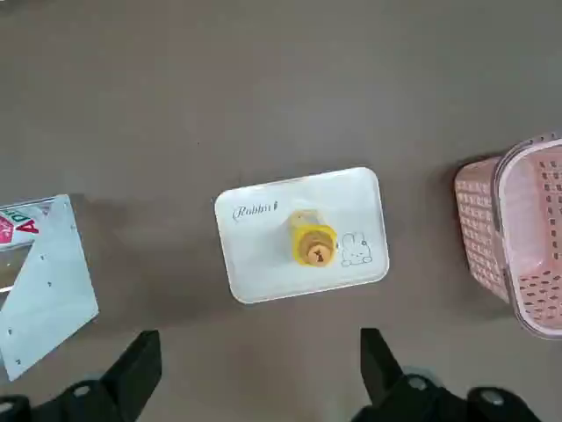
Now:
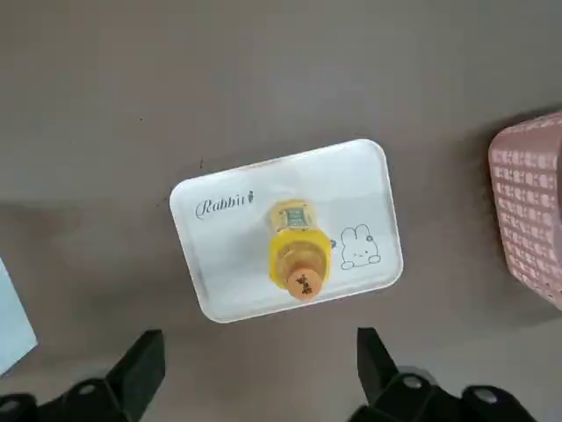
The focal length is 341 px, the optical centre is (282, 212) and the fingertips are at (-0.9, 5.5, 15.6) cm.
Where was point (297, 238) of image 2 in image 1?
[312, 230]
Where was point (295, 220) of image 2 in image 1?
[311, 220]
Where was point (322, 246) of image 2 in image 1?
[331, 235]
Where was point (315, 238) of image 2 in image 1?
[325, 230]
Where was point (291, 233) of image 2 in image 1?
[308, 227]
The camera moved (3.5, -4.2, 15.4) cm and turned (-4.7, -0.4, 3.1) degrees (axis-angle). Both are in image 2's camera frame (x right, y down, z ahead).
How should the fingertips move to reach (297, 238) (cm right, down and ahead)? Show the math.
In image 1: (312, 230)
Lens distortion: small
With the camera's turn undone = (312, 230) rotated by (4.7, 0.4, -3.1) degrees = (315, 200)
Shift in y = 200 − 238 = -38 px
Pixels from centre = 200 − 212 = -12 px
Depth = (focal length × move down − pixels from centre × move ahead) / shift = (341 × (-4.2) − (-12) × 15.4) / (-38) = (-1432.2 − (-184.8)) / (-38) = -1247.4 / (-38) = 32.8 cm
Right of the camera = (x − centre x) × depth / focal length = (297 − 282) × 32.8 / 341 = 1.4 cm
Down from the camera = (y − centre y) × depth / focal length = (238 − 212) × 32.8 / 341 = 2.5 cm
Offset = (right, down, depth) − fingertips = (1.4, 2.5, 32.8) − (-0.9, 5.5, 15.6) = (2.3, -3.0, 17.2) cm
Between the fingers? no
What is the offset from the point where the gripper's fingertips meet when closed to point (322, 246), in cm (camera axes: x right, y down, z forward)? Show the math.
In image 1: (331, 235)
Lens distortion: small
With the camera's turn undone = (331, 235) rotated by (4.7, 0.4, -3.1) degrees = (334, 204)
Shift in y = 204 − 246 = -42 px
Pixels from centre = 204 − 212 = -8 px
Depth = (focal length × move down − pixels from centre × move ahead) / shift = (341 × (-4.2) − (-8) × 15.4) / (-42) = (-1432.2 − (-123.2)) / (-42) = -1309 / (-42) = 31.2 cm
Right of the camera = (x − centre x) × depth / focal length = (322 − 282) × 31.2 / 341 = 3.7 cm
Down from the camera = (y − centre y) × depth / focal length = (246 − 212) × 31.2 / 341 = 3.1 cm
Offset = (right, down, depth) − fingertips = (3.7, 3.1, 31.2) − (-0.9, 5.5, 15.6) = (4.6, -2.4, 15.6) cm
Between the fingers? no
